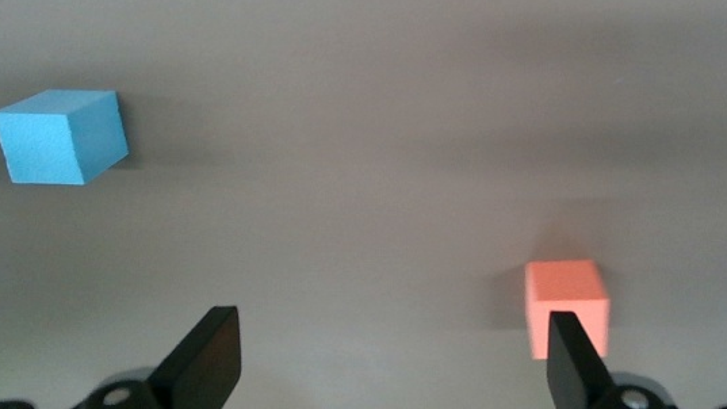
### teleop check: sideways distance from claw to the blue block at pixel (64, 137), in inches? Tell me briefly.
10.5 inches to the left to line up with the blue block at pixel (64, 137).

### Tool tip moves 4 inches along its heading. Still short of the blue block at pixel (64, 137) afterwards? Write 1 for yes and 0 for no.
1

### How far off are the gripper fingertips from the orange block at pixel (559, 286), in inches? Tell me briefly.
About 13.1 inches.

